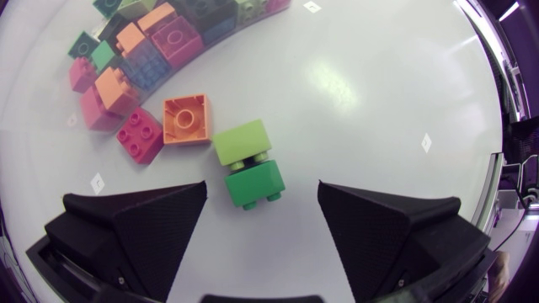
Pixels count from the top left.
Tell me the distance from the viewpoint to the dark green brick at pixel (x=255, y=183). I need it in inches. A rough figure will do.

4 in

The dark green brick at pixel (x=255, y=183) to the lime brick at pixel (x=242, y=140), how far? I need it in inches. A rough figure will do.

1 in

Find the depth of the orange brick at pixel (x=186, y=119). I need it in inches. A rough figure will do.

5 in

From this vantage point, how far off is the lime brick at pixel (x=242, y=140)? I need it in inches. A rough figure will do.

4 in

